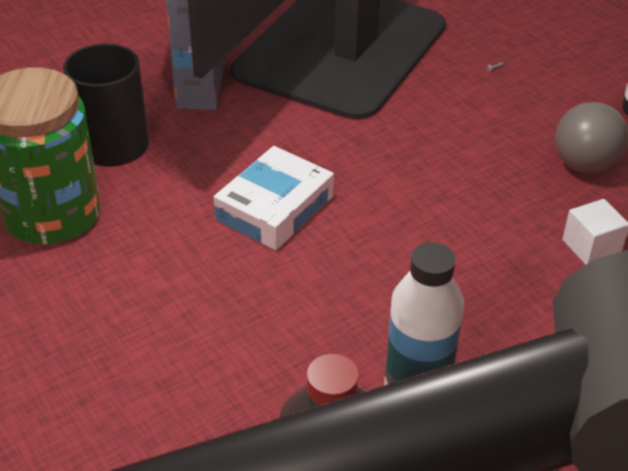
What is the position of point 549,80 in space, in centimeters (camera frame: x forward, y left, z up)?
(109.9, -24.8, 16.3)

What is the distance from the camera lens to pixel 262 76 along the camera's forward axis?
3.551 ft

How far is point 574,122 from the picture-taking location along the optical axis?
3.122 ft

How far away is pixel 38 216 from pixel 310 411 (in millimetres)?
563

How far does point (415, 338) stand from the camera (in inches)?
28.56

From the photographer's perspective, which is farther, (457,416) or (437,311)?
(437,311)

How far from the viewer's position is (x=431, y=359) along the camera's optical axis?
73.8cm

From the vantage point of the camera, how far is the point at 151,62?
1.12 m

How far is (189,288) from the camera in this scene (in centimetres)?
87.3

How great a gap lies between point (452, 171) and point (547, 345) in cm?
63.5

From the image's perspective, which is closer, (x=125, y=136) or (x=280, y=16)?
(x=125, y=136)

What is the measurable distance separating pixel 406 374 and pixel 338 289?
0.14 metres

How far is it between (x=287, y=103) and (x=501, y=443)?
748 mm

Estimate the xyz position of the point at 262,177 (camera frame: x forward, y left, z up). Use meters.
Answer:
(0.935, 0.046, 0.052)

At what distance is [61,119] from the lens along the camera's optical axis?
83.3cm

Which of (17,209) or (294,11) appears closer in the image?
(17,209)

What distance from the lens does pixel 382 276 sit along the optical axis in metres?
0.89
